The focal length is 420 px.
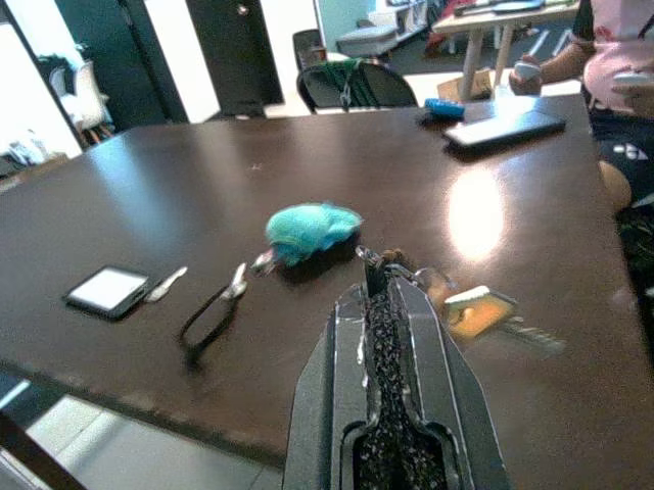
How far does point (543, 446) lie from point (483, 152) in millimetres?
403

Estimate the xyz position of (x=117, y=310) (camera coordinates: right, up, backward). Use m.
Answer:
(-0.202, -0.062, -0.398)

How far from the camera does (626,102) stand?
2.903 feet

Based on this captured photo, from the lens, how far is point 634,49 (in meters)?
0.91

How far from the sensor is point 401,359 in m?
0.08

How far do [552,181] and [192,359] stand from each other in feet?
1.30

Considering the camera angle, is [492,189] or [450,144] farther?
[450,144]

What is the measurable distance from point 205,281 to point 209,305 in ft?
0.14

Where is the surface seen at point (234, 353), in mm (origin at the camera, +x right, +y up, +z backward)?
(-74, -84, -326)

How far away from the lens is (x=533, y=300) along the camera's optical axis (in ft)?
1.01

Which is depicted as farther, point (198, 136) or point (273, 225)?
point (198, 136)

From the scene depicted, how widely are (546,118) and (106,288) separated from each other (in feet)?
1.89

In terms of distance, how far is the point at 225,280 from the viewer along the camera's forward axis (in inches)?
16.20

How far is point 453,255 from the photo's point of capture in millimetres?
371

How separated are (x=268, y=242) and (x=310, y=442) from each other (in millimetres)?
399

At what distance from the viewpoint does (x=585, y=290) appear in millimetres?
306

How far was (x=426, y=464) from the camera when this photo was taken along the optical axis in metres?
0.06

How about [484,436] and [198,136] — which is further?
[198,136]

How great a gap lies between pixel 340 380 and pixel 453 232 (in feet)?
1.15

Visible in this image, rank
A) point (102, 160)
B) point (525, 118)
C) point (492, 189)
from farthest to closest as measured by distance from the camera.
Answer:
1. point (102, 160)
2. point (525, 118)
3. point (492, 189)

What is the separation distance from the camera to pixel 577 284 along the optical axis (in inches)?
12.35

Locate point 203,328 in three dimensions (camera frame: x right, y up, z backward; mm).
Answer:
(-108, -71, -358)

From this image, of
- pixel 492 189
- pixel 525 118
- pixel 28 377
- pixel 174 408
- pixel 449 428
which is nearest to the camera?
pixel 449 428
